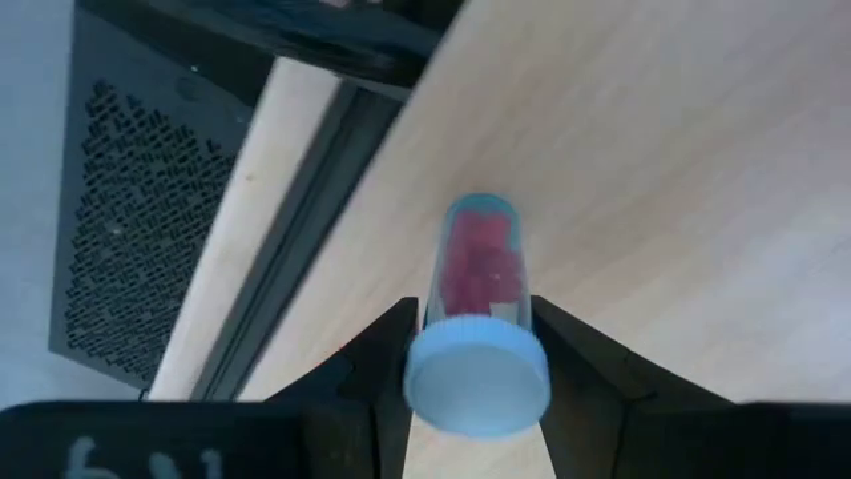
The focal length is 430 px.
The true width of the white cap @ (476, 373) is 25 millimetres.
